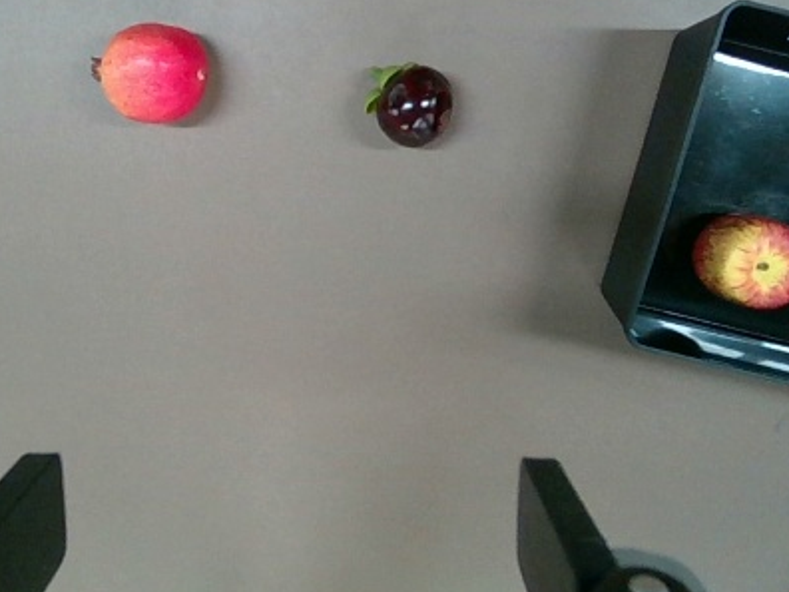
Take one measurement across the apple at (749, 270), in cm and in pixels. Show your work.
Real span: about 6.6 cm
Edges: (742, 305), (761, 217)
Apparent span = sqrt((761 - 742)^2 + (305 - 217)^2) = 90 px
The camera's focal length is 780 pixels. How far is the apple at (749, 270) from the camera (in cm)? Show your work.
Depth = focal length * real span / apparent span = 780 * 6.6 / 90 = 57.2 cm
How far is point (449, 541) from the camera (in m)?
0.670
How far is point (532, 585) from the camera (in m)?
0.139
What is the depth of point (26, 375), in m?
0.669
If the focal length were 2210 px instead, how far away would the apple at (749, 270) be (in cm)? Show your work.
Depth = focal length * real span / apparent span = 2210 * 6.6 / 90 = 162.1 cm
